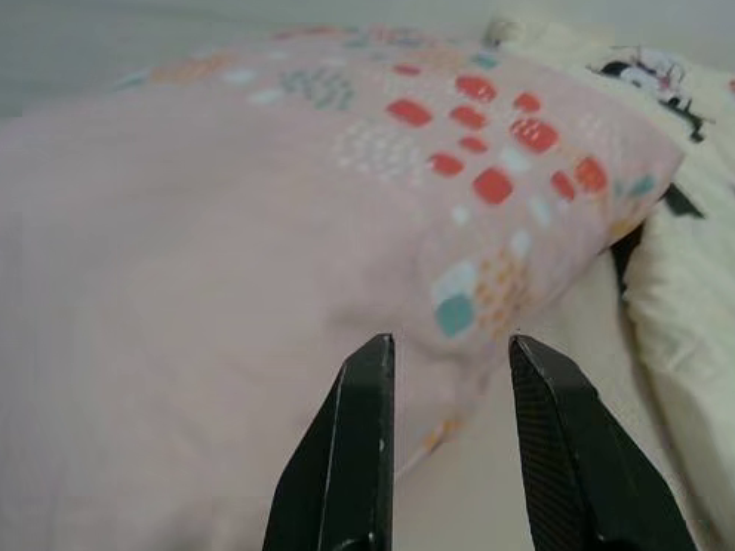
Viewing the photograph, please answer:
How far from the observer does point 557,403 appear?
8.4 cm

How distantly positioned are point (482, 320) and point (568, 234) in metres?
0.113

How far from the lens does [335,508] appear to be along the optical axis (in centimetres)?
7.0

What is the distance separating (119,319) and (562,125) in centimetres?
36.2

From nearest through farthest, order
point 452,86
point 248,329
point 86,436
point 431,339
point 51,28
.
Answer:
point 86,436 → point 248,329 → point 431,339 → point 452,86 → point 51,28

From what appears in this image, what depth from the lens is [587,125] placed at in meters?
0.489

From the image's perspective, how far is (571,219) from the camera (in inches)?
16.75

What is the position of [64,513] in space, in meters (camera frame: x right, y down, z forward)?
(-0.109, 0.086, 0.224)

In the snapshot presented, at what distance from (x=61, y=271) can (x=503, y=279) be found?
0.785ft

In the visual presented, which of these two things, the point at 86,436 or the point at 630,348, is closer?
the point at 86,436

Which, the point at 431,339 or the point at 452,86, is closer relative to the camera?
the point at 431,339

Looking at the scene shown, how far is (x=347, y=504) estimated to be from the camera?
0.071 meters

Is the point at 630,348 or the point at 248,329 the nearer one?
the point at 248,329

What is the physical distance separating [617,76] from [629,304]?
1.763ft

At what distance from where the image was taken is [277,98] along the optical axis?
1.344 feet

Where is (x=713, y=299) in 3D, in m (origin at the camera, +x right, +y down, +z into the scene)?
(0.303, 0.021, 0.509)

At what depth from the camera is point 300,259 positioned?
311 mm

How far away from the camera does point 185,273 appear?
0.293m

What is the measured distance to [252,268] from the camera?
11.85 inches

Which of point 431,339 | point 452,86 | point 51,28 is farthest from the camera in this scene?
point 51,28

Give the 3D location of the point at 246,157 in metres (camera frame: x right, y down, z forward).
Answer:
(-0.070, -0.069, 0.358)

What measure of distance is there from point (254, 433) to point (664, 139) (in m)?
0.487

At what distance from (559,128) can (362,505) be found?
452mm
